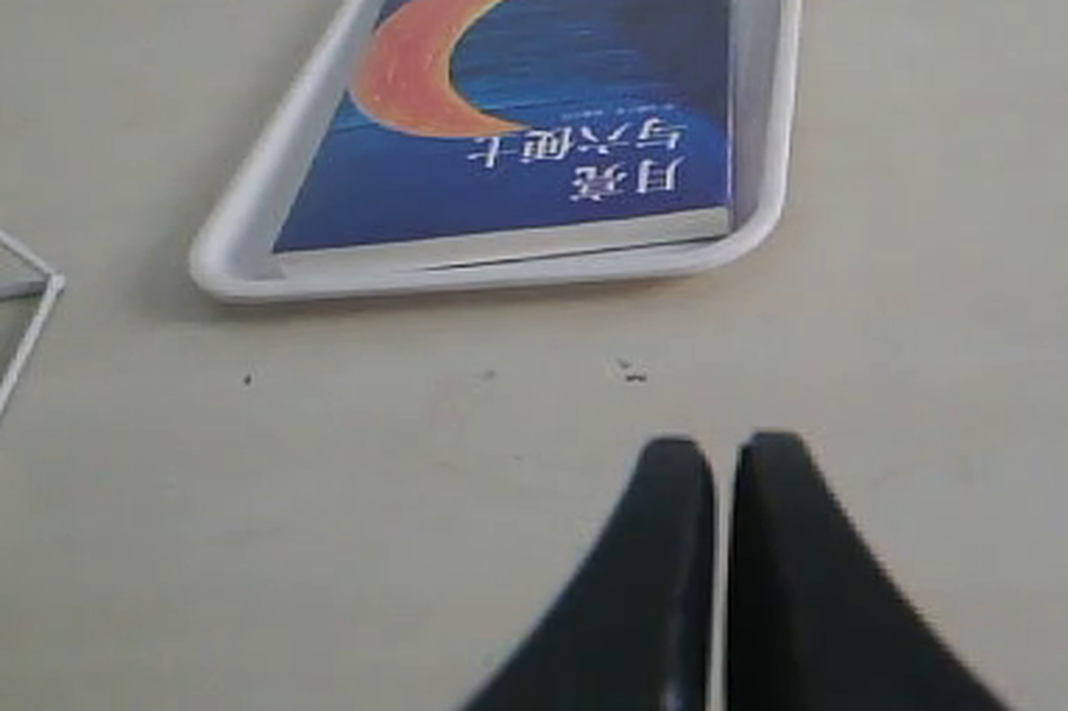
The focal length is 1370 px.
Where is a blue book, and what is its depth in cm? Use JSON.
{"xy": [531, 101], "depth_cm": 49.2}
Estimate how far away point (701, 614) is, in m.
0.089
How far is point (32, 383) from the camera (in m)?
0.419
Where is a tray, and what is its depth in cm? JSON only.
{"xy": [779, 90], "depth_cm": 47.3}
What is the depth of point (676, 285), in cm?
41.0
